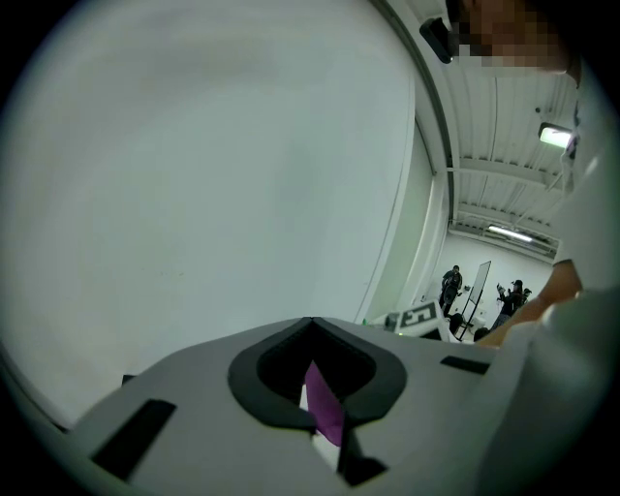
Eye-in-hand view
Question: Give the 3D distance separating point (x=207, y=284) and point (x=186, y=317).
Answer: About 3.3 in.

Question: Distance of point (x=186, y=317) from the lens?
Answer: About 8.5 in.

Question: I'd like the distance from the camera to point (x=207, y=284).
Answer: About 9.1 in.

